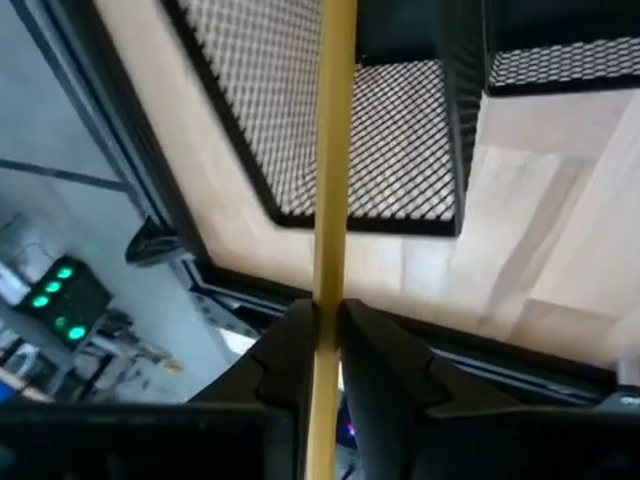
Assess if pixel x=88, y=368 is at a larger distance from the camera than pixel x=23, y=126. Return JSON.
Answer:
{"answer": true}
Figure out whether pixel x=388, y=290 or pixel x=258, y=142 is nearer the camera. Return JSON.
Answer:
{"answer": "pixel x=258, y=142"}
Tell me the distance from the camera to pixel x=608, y=320. Measure in cm. Return JSON.
Answer:
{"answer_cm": 25.8}
Say whether pixel x=260, y=326 sits closer to the lens than pixel x=32, y=212 does. Return JSON.
Answer:
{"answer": true}
What's the spatial distance between pixel x=23, y=126 and pixel x=258, y=142 in cm? Return JSON.
Answer:
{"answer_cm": 224.3}
How far is pixel x=608, y=320 from pixel x=88, y=368 in cm? Return JSON.
Answer:
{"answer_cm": 415.5}
What is the direct line distance between pixel x=388, y=290 and pixel x=260, y=326 in cm? Return JSON.
Answer:
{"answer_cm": 13.8}
